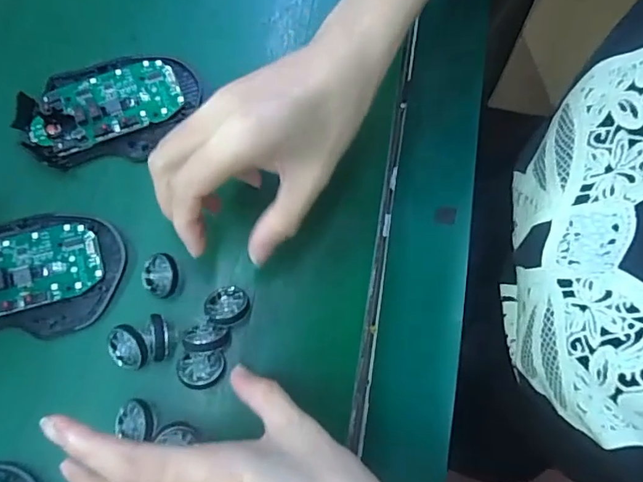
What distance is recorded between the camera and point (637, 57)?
21.9 cm

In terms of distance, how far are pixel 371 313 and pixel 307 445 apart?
109 millimetres

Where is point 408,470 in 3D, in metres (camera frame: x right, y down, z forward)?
(0.047, 0.127, 0.264)

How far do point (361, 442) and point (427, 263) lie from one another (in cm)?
12.0

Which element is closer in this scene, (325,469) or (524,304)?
(325,469)

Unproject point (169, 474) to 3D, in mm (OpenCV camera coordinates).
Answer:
(-62, 96, 187)

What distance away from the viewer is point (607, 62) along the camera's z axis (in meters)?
0.233

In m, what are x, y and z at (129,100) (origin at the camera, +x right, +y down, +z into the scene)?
(-0.126, -0.092, 0.301)

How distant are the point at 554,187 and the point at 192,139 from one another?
0.176 meters

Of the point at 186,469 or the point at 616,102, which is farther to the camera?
the point at 616,102

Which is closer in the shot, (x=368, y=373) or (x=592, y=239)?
(x=592, y=239)

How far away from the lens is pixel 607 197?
0.222 meters

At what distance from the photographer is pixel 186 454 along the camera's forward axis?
0.195 meters

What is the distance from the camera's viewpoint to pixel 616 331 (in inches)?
7.64

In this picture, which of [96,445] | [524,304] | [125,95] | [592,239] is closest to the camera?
[96,445]

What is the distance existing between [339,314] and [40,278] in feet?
0.601

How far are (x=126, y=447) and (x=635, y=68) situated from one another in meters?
0.269

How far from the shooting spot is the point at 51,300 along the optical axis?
0.261m

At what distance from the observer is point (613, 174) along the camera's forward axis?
0.725 feet

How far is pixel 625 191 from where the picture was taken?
8.56 inches

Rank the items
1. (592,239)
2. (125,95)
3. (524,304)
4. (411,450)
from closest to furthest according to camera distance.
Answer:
1. (592,239)
2. (524,304)
3. (411,450)
4. (125,95)

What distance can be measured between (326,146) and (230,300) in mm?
104

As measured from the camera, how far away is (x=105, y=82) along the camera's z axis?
301mm
